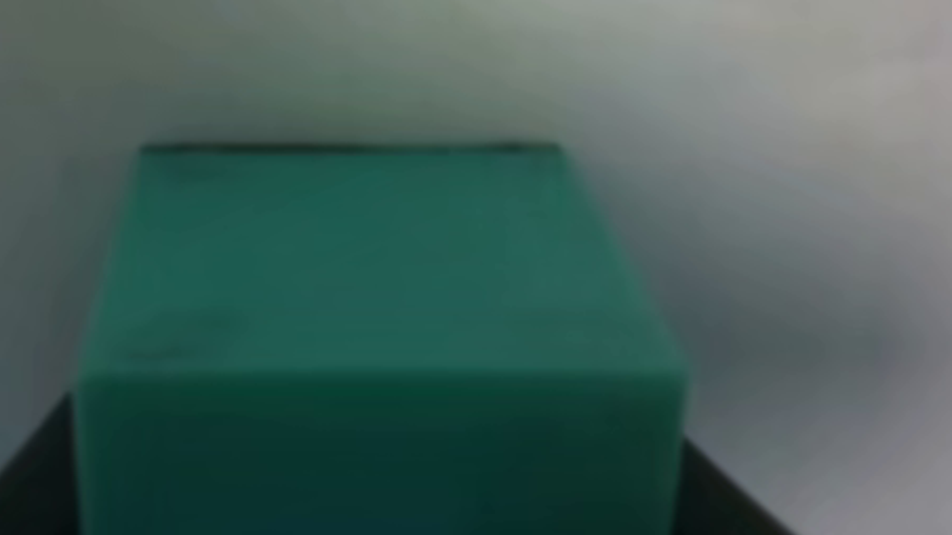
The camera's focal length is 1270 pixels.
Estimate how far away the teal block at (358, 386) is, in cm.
8.8
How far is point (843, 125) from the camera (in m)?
0.121
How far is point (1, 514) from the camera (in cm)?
9.6
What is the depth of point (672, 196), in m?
0.123
